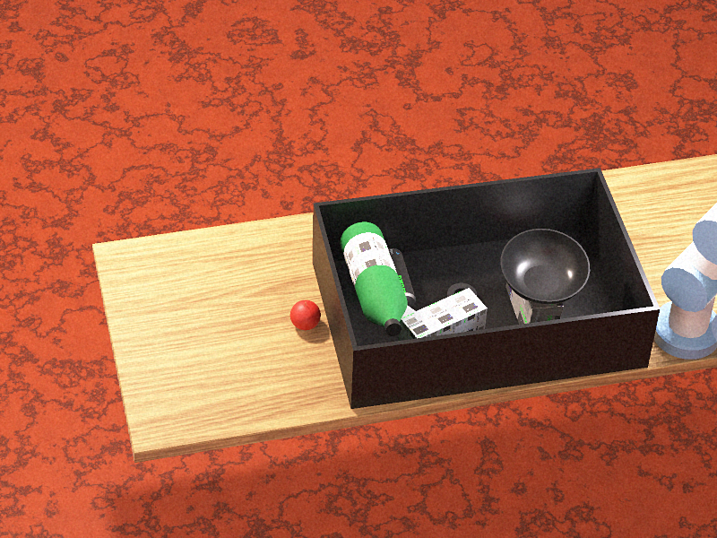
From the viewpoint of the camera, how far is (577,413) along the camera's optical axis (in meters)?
4.593

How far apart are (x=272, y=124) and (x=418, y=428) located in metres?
1.110

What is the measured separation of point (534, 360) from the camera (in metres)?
3.762

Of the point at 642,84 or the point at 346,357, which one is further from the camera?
the point at 642,84

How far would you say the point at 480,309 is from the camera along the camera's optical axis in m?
3.792

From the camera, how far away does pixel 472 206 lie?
398.8 cm

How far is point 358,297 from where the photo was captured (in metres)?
3.779

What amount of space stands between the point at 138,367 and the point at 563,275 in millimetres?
858

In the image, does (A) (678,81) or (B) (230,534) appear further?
(A) (678,81)

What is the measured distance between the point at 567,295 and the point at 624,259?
15.3cm

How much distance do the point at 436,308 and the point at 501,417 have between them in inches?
33.62

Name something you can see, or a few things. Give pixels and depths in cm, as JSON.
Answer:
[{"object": "bottle", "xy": [374, 276], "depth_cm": 376.3}]

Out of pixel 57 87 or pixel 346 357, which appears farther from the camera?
pixel 57 87

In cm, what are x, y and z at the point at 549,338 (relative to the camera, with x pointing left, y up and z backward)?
(-36.6, -13.3, -372.3)

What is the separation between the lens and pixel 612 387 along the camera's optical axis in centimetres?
465.2

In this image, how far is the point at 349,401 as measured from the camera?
3.763 metres

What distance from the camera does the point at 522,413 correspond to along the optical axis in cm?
458.8

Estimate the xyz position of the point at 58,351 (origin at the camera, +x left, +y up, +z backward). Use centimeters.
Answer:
(72.1, -19.7, -467.9)
